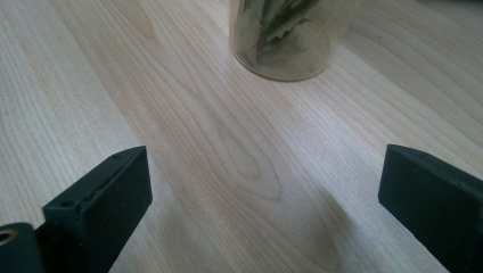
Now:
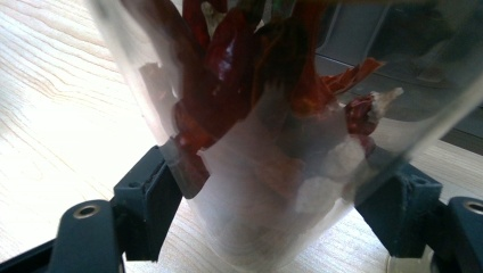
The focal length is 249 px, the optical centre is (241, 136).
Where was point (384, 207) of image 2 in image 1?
on the gripper
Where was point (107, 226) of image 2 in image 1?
on the gripper
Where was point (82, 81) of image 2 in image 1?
out of view
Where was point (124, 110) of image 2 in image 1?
out of view
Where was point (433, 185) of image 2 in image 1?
on the gripper
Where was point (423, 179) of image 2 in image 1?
on the gripper
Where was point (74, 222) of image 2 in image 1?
on the gripper
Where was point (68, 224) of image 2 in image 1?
on the gripper
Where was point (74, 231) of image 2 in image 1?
on the gripper
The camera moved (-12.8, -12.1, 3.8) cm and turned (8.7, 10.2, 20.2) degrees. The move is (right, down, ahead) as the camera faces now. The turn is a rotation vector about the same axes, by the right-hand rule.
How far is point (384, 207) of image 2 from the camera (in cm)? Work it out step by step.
Match in image 1: it moves with the camera, so can't triangulate
Estimated depth ≈ 7.9 cm
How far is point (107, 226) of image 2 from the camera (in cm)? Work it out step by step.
Match in image 1: it moves with the camera, so can't triangulate
Estimated depth ≈ 5.8 cm
